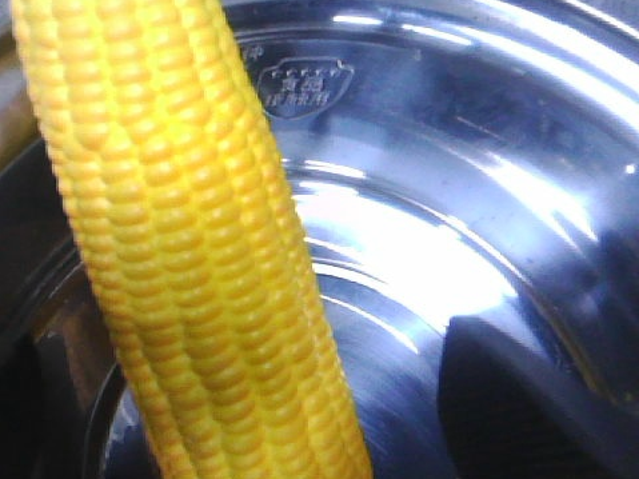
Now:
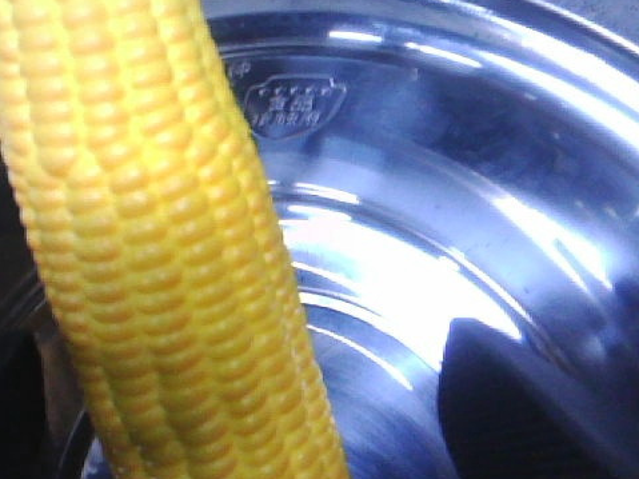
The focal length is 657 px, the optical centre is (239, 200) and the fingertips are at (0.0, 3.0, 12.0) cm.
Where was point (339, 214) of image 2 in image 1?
[347, 189]
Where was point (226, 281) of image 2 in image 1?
[243, 242]
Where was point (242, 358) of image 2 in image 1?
[258, 311]
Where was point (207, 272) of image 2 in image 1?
[226, 234]
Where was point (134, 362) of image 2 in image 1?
[162, 313]
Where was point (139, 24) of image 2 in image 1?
[164, 14]
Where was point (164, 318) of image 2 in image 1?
[188, 275]
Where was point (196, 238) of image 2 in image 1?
[216, 203]
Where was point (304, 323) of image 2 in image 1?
[316, 288]
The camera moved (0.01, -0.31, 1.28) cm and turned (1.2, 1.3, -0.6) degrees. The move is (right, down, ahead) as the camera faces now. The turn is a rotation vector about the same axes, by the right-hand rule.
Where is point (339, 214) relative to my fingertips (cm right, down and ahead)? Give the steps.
Same point in image 1: (347, 189)
Lens distortion: small
Corrected for the turn = (347, 189) rotated by (-1.2, -1.3, 0.6) degrees = (332, 204)
Disparity in y = 204 - 214 = -10 px
Pixels from centre = 204 - 200 = 4 px
Depth = (focal length * move down - pixels from centre * move ahead) / disparity = (657 * (-0.31) - 4 * 1.28) / (-10) = (-203.67 - 5.12) / (-10) = -208.79 / (-10) = 20.9 cm
Right of the camera = (x - centre x) * depth / focal length = (339 - 239) * 20.9 / 657 = 3.2 cm
Down from the camera = (y - centre y) * depth / focal length = (214 - 200) * 20.9 / 657 = 0.4 cm
From the fingertips = (right, down, depth) - fingertips = (3.2, 0.4, 20.9) - (0.0, 3.0, 12.0) = (3.2, -2.6, 8.9) cm
Between the fingers? no
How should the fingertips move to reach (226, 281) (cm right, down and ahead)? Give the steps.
Same point in image 1: (243, 242)
Lens distortion: small
Corrected for the turn = (243, 242) rotated by (-1.2, -1.3, 0.6) degrees = (228, 256)
Disparity in y = 256 - 281 = -25 px
Pixels from centre = 256 - 200 = 56 px
Depth = (focal length * move down - pixels from centre * move ahead) / disparity = (657 * (-0.31) - 56 * 1.28) / (-25) = (-203.67 - 71.68) / (-25) = -275.35 / (-25) = 11.0 cm
Right of the camera = (x - centre x) * depth / focal length = (226 - 239) * 11.0 / 657 = -0.2 cm
Down from the camera = (y - centre y) * depth / focal length = (281 - 200) * 11.0 / 657 = 1.4 cm
From the fingertips = (right, down, depth) - fingertips = (-0.2, 1.4, 11.0) - (0.0, 3.0, 12.0) = (-0.2, -1.6, -1.0) cm
Between the fingers? no
